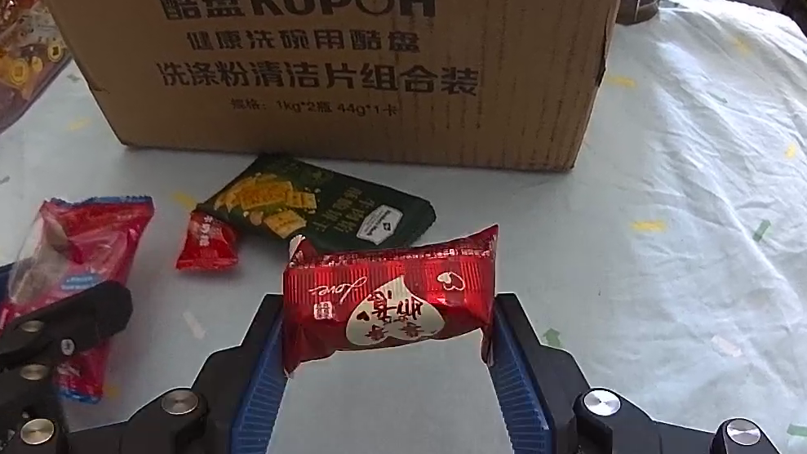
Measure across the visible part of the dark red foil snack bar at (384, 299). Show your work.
Actual size ≈ 4.5 cm
Endpoints: (283, 310), (495, 288)
Size in the image = √((495 − 283)² + (310 − 288)²) = 213 px
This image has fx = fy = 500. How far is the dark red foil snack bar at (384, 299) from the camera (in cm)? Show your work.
Distance = focal length × actual size / size in the image = 500 × 4.5 / 213 = 10.6 cm
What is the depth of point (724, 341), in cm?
15.4
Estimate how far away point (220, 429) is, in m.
0.07
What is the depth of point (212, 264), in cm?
18.7
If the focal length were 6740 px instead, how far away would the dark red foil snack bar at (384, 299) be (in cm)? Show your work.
Distance = focal length × actual size / size in the image = 6740 × 4.5 / 213 = 142.4 cm
